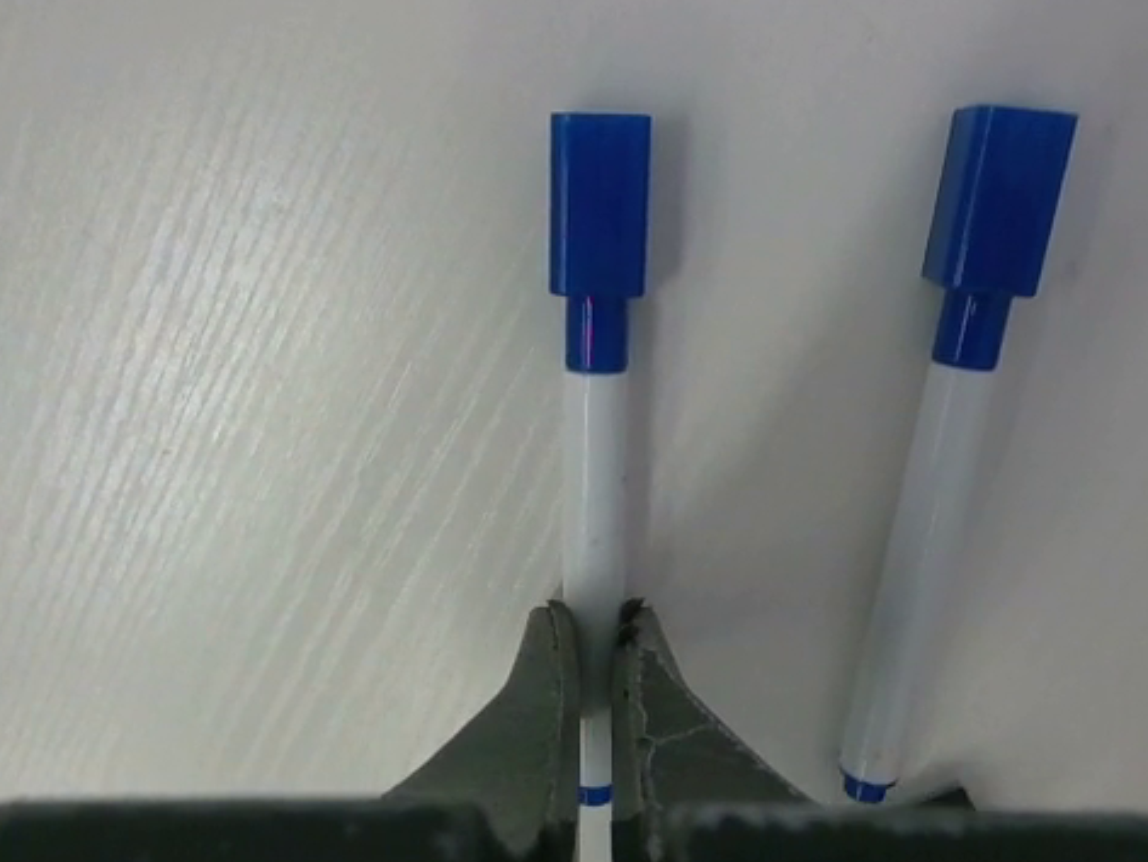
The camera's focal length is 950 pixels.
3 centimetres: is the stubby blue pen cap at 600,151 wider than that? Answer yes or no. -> No.
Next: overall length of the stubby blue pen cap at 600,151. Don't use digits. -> Two centimetres.
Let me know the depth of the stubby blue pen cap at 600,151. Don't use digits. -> Twelve centimetres.
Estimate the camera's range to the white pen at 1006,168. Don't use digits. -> Twelve centimetres.
